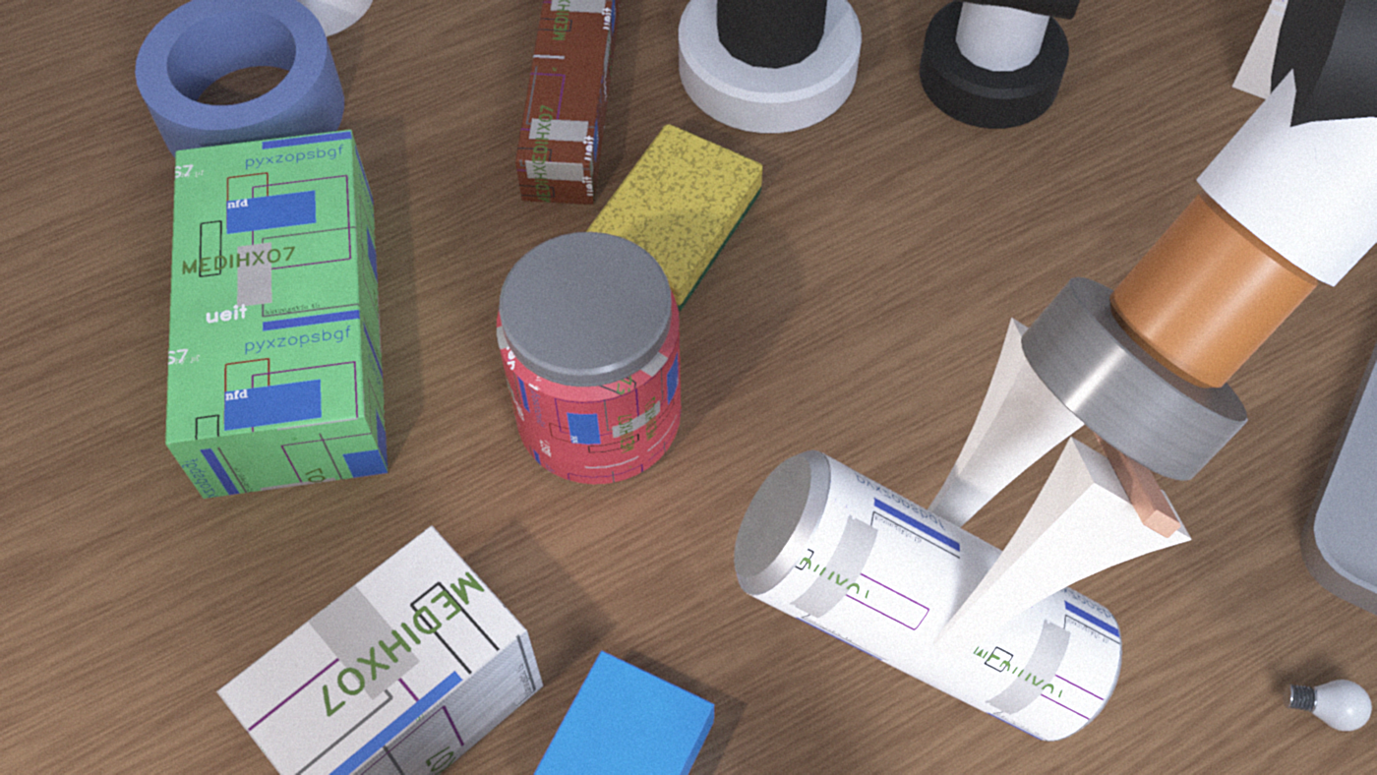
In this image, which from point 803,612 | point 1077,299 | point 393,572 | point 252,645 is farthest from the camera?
point 252,645

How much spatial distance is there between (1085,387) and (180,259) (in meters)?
0.508

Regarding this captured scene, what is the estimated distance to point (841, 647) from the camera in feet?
2.299

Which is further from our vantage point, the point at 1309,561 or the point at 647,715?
the point at 1309,561

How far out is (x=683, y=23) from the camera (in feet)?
2.849

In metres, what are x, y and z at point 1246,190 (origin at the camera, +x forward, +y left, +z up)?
(0.403, -0.159, 0.056)

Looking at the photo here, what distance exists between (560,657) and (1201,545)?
0.333m

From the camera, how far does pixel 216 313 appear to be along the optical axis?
0.727 metres

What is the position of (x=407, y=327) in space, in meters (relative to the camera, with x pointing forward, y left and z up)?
(0.797, 0.158, 0.034)

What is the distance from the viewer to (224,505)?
0.742 meters

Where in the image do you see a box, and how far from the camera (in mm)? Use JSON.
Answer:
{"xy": [274, 317], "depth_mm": 726}

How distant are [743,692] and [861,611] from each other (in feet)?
0.804

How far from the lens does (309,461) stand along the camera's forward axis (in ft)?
2.384

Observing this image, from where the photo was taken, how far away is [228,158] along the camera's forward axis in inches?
30.65

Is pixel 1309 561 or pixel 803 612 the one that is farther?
pixel 1309 561

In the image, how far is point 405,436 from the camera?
2.500 feet

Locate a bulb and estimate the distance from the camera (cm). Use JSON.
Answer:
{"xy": [1332, 703], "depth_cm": 66.5}

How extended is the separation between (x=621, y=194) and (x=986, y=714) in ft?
1.146

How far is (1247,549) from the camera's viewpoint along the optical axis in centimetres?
72.6
